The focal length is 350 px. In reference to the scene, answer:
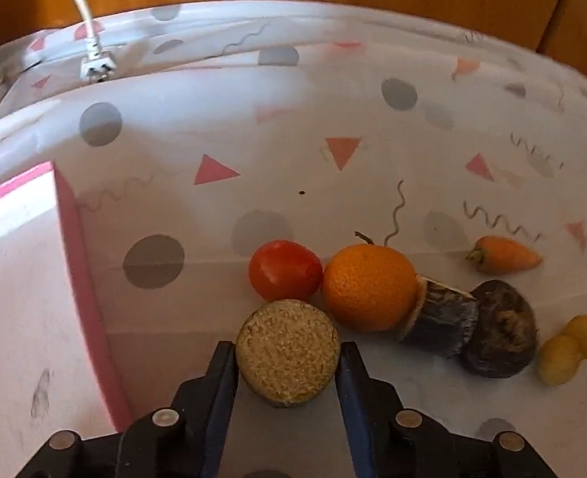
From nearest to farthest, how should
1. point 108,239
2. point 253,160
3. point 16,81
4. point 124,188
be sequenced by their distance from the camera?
1. point 108,239
2. point 124,188
3. point 253,160
4. point 16,81

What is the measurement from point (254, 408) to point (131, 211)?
119 millimetres

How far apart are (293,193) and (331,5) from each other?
0.825ft

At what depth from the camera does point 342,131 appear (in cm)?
22.7

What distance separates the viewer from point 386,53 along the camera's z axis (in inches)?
9.65

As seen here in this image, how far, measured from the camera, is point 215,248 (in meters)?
0.166

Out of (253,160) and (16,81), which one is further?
(16,81)

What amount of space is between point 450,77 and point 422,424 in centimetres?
28.3

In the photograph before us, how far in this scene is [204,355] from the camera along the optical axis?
5.35 inches

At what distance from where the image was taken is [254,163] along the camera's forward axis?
0.202 metres

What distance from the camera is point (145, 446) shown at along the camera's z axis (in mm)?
59

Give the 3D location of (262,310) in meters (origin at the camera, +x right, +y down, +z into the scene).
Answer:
(-0.010, 0.024, 0.116)

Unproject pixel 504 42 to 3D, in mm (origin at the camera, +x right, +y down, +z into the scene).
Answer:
(270, -255, 336)

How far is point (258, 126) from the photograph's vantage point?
221 mm

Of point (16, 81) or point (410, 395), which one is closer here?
point (410, 395)

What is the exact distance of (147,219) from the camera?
0.172m

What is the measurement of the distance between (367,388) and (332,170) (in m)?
0.144
